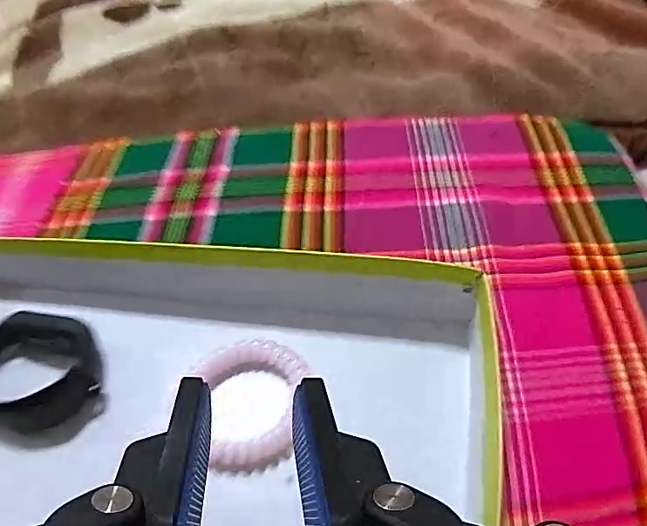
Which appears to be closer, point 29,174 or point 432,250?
point 432,250

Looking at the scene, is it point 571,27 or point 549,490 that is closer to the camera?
point 549,490

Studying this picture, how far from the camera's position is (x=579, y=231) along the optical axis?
0.840 feet

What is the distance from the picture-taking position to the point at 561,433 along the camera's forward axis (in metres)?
0.185

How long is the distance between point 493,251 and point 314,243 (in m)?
0.088

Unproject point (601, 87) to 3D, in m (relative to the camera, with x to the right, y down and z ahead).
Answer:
(0.282, -0.171, 0.465)

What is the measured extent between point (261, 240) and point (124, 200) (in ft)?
0.310

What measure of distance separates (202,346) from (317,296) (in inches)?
2.08

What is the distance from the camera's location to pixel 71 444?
0.621 ft

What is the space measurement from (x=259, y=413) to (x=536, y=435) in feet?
0.351

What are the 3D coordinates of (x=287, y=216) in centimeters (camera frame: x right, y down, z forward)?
(-1.9, -2.4, 27.6)

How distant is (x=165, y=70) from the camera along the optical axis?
53.6 cm

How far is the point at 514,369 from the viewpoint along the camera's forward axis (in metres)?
0.207

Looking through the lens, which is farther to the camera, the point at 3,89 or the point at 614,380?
the point at 3,89

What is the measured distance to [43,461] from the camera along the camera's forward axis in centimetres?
18.4

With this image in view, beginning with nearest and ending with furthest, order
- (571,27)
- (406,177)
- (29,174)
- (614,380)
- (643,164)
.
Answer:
(614,380) < (406,177) < (29,174) < (643,164) < (571,27)

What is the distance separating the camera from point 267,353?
0.692 ft

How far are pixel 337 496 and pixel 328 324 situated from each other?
0.477 ft

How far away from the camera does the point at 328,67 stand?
52.7cm

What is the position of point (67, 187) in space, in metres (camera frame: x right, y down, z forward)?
(-0.161, -0.049, 0.311)

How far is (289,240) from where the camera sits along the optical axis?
263mm

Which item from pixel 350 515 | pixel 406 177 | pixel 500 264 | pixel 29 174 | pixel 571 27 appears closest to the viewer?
pixel 350 515

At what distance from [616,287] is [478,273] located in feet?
0.288
